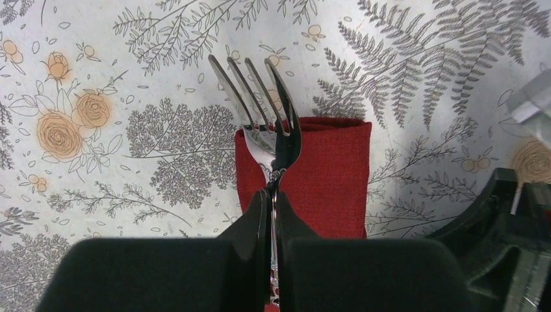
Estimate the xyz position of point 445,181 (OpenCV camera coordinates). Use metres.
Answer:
(0.124, 0.017, 0.204)

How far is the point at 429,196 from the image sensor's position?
0.683 feet

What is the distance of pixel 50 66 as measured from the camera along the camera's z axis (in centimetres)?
21.1

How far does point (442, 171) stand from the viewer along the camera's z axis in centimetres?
20.2

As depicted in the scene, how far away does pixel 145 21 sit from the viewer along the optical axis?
0.19 metres

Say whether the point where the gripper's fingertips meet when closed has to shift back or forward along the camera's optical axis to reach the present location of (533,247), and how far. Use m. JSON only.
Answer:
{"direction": "back", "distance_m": 0.034}

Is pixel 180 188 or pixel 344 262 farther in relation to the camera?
pixel 180 188

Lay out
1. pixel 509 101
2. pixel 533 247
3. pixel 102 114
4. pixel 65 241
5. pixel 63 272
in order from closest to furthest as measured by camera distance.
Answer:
pixel 63 272
pixel 533 247
pixel 509 101
pixel 102 114
pixel 65 241

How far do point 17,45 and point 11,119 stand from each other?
0.196 feet

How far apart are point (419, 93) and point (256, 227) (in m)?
0.16

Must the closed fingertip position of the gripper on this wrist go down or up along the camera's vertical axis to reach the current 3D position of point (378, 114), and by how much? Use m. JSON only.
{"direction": "up", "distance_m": 0.050}

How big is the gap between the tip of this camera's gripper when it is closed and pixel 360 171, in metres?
0.08

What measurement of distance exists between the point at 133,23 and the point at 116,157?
10.4 cm

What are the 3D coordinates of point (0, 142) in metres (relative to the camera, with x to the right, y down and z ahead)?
(-0.234, -0.014, 0.234)

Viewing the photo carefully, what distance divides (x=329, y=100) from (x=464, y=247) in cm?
12.9

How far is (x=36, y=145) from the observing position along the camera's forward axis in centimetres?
23.1

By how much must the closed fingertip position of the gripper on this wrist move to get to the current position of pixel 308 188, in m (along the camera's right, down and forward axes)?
(0.025, 0.002, 0.047)

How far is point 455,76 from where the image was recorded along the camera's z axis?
0.600 feet

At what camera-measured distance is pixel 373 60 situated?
18.6 centimetres

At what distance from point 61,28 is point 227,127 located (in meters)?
0.14

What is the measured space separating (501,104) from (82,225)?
0.35m

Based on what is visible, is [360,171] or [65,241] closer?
[360,171]

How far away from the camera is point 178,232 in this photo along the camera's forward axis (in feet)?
0.79

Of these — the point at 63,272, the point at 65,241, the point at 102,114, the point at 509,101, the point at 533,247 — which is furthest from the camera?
the point at 65,241

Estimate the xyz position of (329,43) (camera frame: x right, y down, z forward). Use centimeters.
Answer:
(3.5, -7.7, 18.6)

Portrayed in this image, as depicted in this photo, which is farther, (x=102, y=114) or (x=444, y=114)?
(x=102, y=114)

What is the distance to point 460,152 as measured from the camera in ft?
0.65
